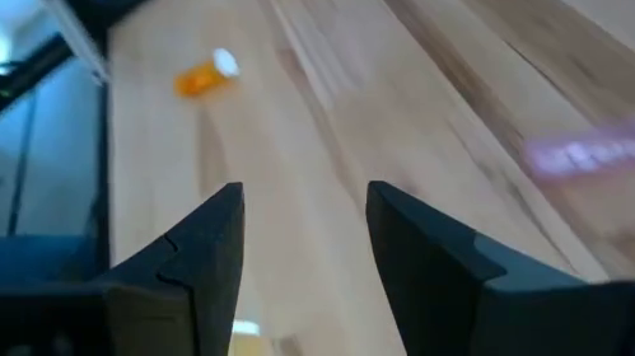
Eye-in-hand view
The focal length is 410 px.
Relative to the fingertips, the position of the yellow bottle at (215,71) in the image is higher.
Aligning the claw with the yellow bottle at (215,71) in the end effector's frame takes 0.066 meters to the left and 0.034 meters down.
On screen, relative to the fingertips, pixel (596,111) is higher.
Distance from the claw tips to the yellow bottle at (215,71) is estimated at 0.303 meters.
